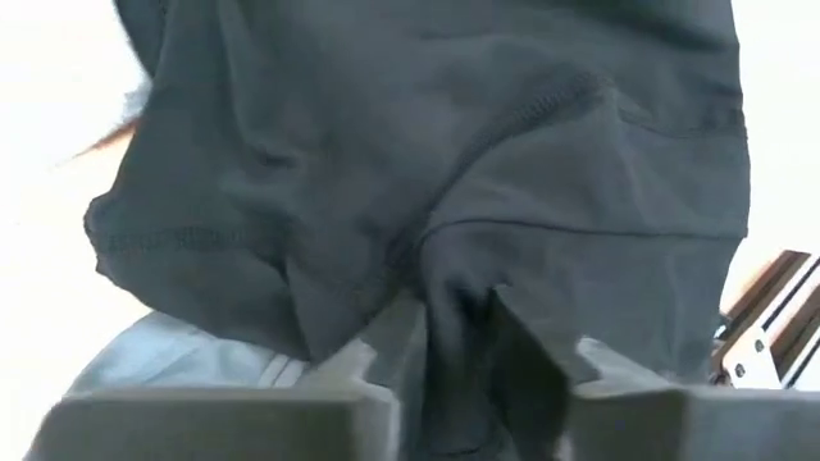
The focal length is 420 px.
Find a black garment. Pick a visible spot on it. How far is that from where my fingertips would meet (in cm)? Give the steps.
Where the fingertips would meet: at (457, 302), depth ≈ 10.9 cm
Black garment: at (451, 149), depth ≈ 11.4 cm
Ahead = object depth - fingertip depth = 11.4 - 10.9 = 0.5 cm
Right of the fingertips ≈ -0.1 cm
Down from the fingertips ≈ -4.1 cm
Distance = √(ahead² + right² + down²) = √(0.5² + (-0.1)² + (-4.1)²) = 4.1 cm
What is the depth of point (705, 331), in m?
0.147
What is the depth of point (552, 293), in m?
0.114
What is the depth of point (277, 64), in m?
0.113
